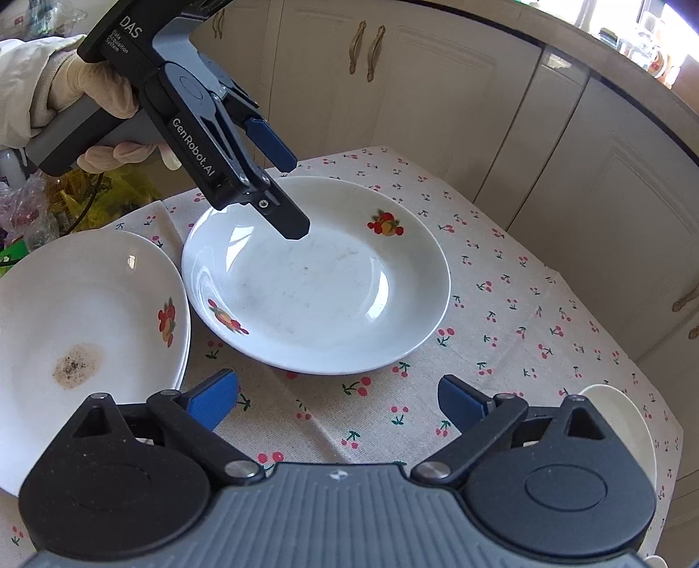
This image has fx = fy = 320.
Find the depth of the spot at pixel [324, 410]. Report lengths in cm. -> Approximately 17.7 cm.
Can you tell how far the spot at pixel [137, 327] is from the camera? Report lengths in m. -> Close to 0.185 m.
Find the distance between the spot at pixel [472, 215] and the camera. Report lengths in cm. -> Roughly 33.5 cm from the viewpoint.
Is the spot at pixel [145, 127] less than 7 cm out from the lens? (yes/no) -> no
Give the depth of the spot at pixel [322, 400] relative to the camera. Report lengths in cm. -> It's about 18.1 cm away.
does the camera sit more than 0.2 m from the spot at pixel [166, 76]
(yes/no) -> no
